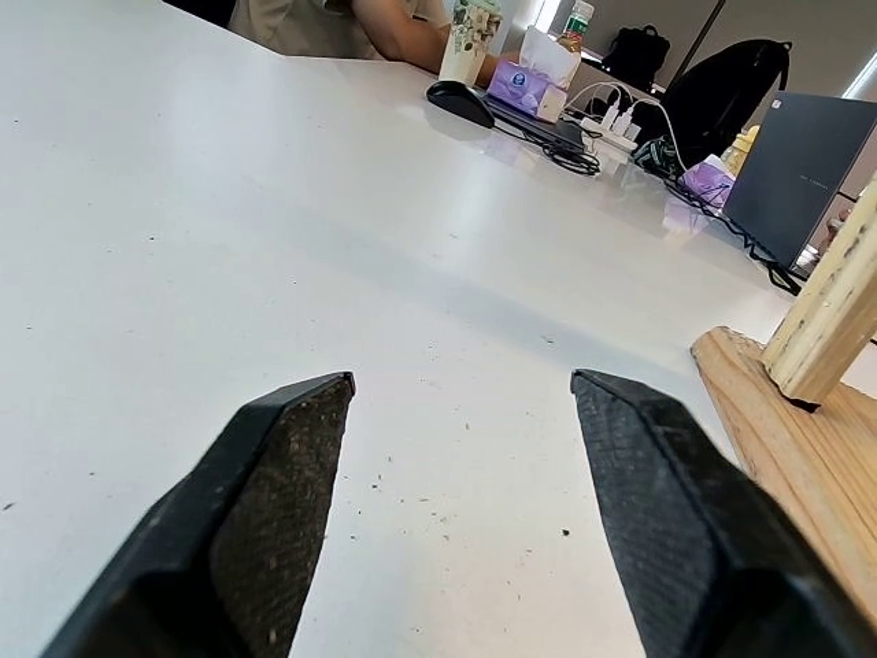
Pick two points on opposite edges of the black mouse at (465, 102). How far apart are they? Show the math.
Actual span ≈ 9.8 cm
Edge pixels: (432, 86), (492, 116)
Span in the image = √((492 − 432)² + (116 − 86)²) = 67 px
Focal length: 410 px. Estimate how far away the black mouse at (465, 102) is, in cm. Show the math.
Depth = focal length × actual span ÷ span in the image = 410 × 9.8 ÷ 67 = 60.0 cm
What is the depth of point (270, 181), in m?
0.236
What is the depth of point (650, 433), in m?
0.066
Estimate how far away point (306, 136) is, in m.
0.310
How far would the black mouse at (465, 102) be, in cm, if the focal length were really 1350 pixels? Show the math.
Depth = focal length × actual span ÷ span in the image = 1350 × 9.8 ÷ 67 = 197.5 cm
